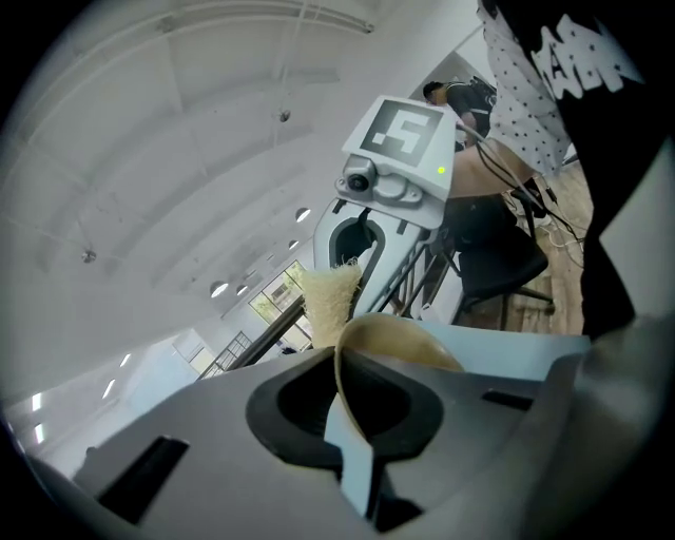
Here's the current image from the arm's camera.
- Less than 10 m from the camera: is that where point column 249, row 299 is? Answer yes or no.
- yes
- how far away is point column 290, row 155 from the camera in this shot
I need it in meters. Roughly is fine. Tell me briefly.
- Point column 290, row 155 sits 3.7 m from the camera.
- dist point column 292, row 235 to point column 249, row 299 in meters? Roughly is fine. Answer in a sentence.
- The real-world distance between point column 292, row 235 and point column 249, row 299 is approximately 3.5 m.
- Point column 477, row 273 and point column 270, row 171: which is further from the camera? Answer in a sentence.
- Of point column 477, row 273 and point column 270, row 171, the one farther from the camera is point column 270, row 171.
